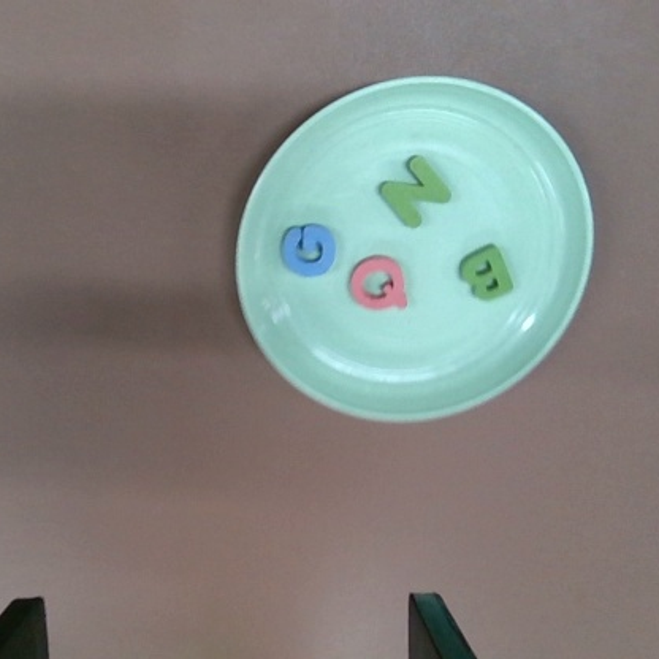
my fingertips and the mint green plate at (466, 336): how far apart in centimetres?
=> 27.2 centimeters
